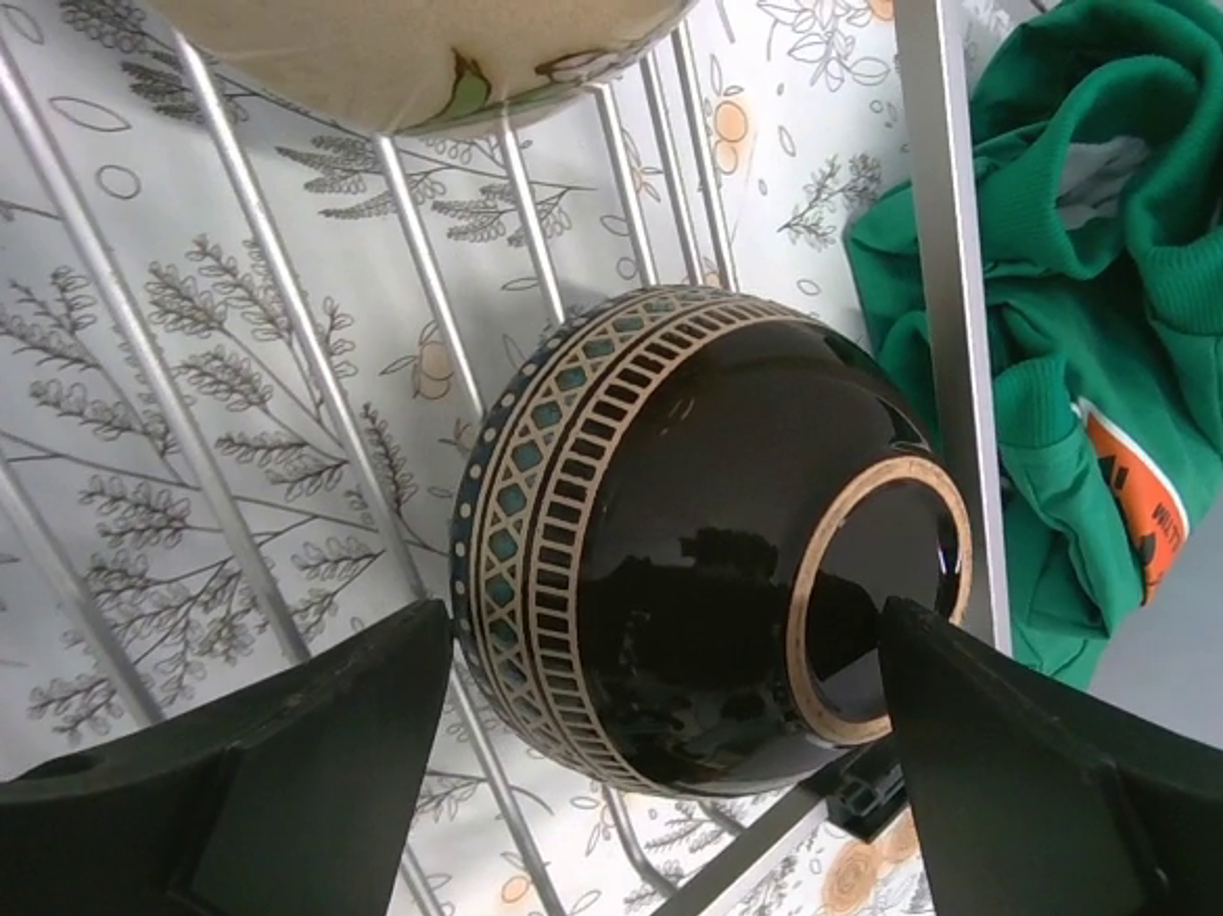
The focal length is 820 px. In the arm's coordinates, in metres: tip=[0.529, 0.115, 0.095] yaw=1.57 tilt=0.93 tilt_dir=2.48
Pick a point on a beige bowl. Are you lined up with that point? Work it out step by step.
Beige bowl: at (379, 63)
Going straight down, the gripper lands at: (662, 616)
Error right in the picture ≈ -0.044 m
Error up in the picture ≈ 0.086 m
Picture right, in the arm's axes = (cos(yaw), sin(yaw)) = (cos(1.57), sin(1.57)) = (0.001, 1.000)
Picture up, in the arm's axes = (-sin(yaw), cos(yaw)) = (-1.000, 0.001)
Move = error right × picture right + error up × picture up = -0.044 × (0.001, 1.000) + 0.086 × (-1.000, 0.001) = (-0.086, -0.044) m
Target = tip + move = (0.529, 0.115) + (-0.086, -0.044) = (0.443, 0.071) m
Length of the move = √((-0.086)² + (-0.044)²) = 0.097 m
Lined up (within 0.02 m)? 0.097 ≥ 0.02, so no
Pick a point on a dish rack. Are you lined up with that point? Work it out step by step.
Dish rack: at (858, 795)
Going straight down, the gripper lands at: (662, 616)
Error right in the picture ≈ 0.063 m
Error up in the picture ≈ -0.059 m
Picture right, in the arm's axes = (cos(yaw), sin(yaw)) = (cos(1.57), sin(1.57)) = (0.001, 1.000)
Picture up, in the arm's axes = (-sin(yaw), cos(yaw)) = (-1.000, 0.001)
Move = error right × picture right + error up × picture up = 0.063 × (0.001, 1.000) + (-0.059) × (-1.000, 0.001) = (0.059, 0.063) m
Target = tip + move = (0.529, 0.115) + (0.059, 0.063) = (0.588, 0.178) m
Length of the move = √(0.059² + 0.063²) = 0.086 m
Lined up (within 0.02 m)? 0.086 ≥ 0.02, so no
